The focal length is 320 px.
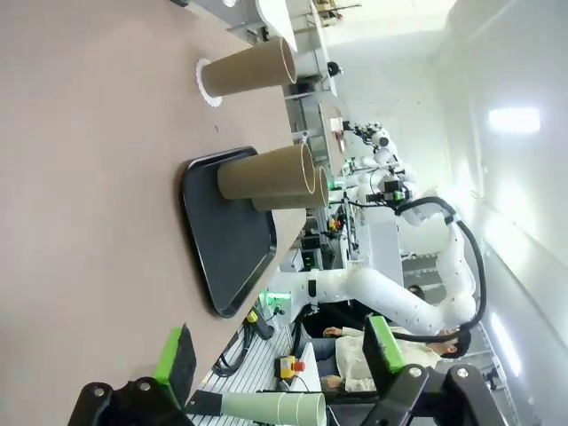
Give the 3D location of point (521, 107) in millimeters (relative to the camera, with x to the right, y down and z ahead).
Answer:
(2421, -1102, 2475)

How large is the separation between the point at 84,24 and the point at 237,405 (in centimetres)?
81.2

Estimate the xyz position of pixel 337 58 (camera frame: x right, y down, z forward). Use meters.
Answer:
(0.808, -2.312, 4.256)

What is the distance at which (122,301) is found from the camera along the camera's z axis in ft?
1.02

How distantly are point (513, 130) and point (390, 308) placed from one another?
3005 mm

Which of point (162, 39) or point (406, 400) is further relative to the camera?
point (162, 39)

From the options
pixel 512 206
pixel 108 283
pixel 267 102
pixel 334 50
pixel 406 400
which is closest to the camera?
pixel 406 400

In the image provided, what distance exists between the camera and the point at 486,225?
12.146 ft

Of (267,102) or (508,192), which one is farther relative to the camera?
(508,192)

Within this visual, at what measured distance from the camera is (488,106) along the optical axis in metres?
3.15

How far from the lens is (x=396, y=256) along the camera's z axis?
8.170ft

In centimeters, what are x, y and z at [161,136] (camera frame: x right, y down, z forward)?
(-16.6, -11.0, 41.1)

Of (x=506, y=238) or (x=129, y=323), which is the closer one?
(x=129, y=323)

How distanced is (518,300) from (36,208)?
160.95 inches

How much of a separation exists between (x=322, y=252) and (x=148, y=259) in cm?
275.9

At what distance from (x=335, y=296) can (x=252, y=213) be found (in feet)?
1.63

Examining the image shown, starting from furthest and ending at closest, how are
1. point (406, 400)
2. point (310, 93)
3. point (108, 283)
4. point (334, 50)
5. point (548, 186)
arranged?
point (310, 93)
point (334, 50)
point (548, 186)
point (108, 283)
point (406, 400)

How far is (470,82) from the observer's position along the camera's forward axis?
347.8cm

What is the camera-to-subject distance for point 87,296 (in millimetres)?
267

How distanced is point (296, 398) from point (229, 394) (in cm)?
18.2

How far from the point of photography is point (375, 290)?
37.28 inches

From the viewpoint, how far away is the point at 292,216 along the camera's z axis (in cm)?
98.5

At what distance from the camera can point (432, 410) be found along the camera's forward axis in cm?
8.7
